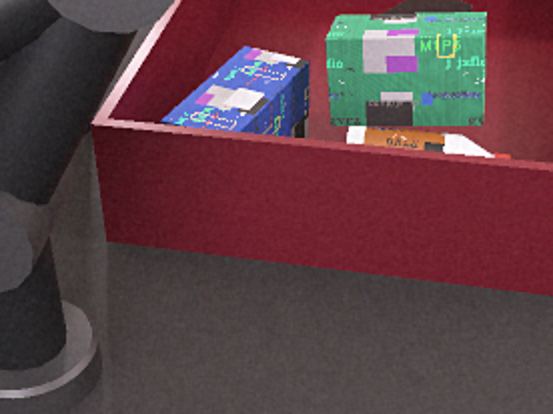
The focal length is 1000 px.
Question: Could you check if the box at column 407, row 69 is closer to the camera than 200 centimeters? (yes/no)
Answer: yes

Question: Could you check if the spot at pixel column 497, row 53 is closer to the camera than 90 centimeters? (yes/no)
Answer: no

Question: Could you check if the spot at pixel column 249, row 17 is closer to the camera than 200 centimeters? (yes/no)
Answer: yes

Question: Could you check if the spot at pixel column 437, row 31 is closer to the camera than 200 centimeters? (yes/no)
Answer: yes

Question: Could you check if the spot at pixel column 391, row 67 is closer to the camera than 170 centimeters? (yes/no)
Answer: yes

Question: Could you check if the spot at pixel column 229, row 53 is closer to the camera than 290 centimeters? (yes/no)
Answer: yes

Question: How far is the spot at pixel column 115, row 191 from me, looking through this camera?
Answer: 84 centimeters

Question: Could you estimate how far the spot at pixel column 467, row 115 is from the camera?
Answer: 89 centimeters

